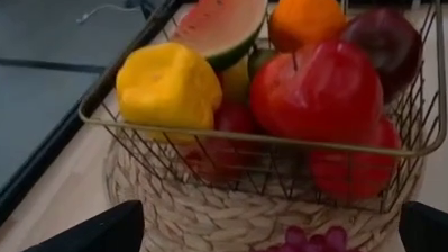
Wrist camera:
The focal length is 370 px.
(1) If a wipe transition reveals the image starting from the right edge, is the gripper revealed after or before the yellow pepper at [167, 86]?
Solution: before
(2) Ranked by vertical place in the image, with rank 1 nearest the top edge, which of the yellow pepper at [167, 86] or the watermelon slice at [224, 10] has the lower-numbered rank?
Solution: the watermelon slice
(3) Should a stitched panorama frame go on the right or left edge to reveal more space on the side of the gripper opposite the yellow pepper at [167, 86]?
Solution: right
